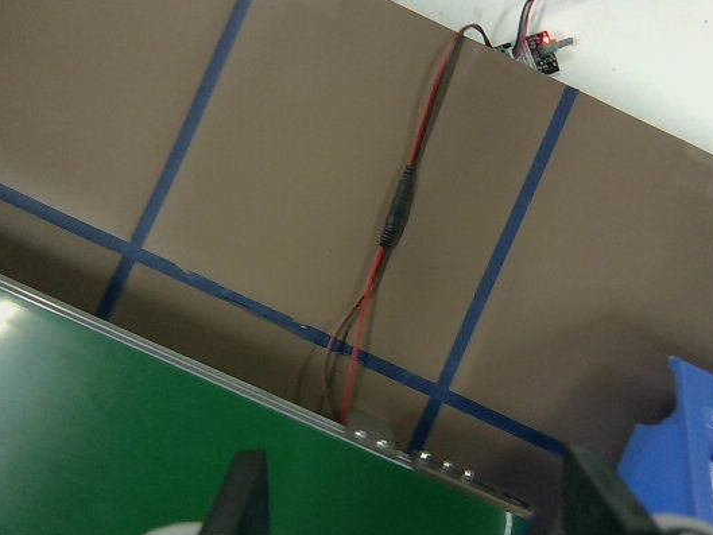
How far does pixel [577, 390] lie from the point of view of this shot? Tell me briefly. Pixel [577, 390] appears at a camera distance of 448 mm.
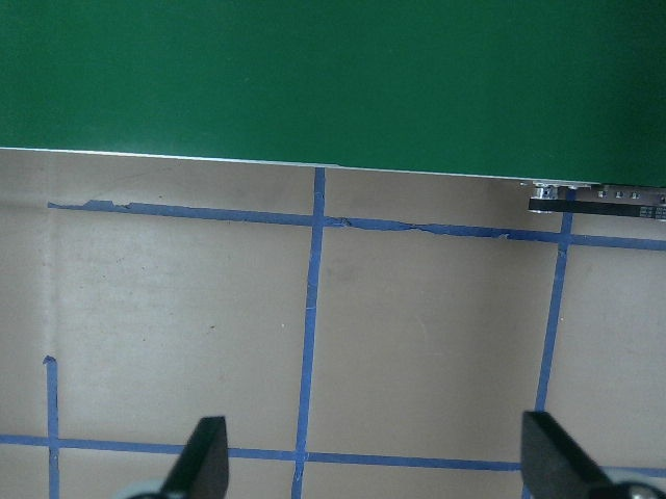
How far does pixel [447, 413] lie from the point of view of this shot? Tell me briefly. Pixel [447, 413] appears at a camera distance of 491 mm.
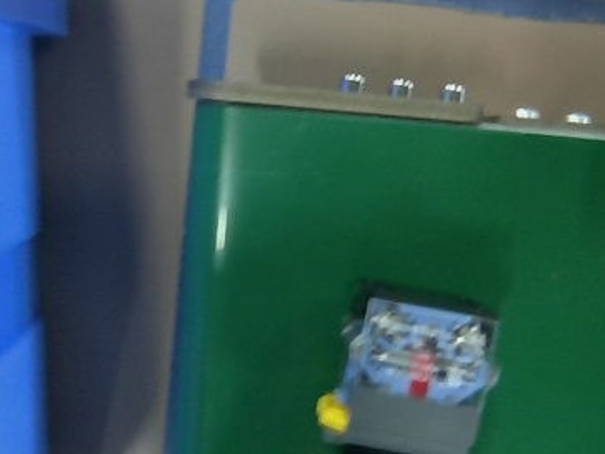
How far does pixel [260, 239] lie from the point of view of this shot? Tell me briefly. Pixel [260, 239] appears at a camera distance of 225 mm.
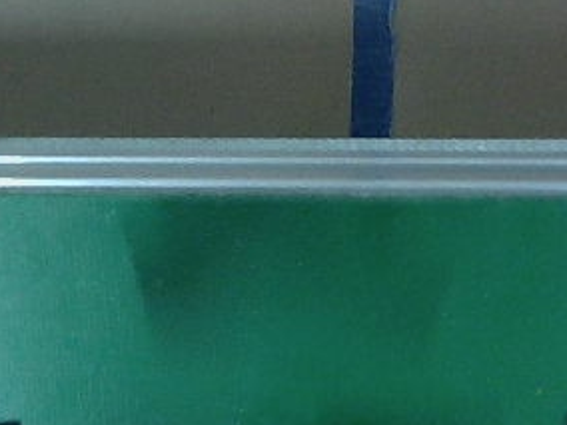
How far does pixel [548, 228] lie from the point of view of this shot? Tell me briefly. Pixel [548, 228] appears at a camera distance of 164 mm.
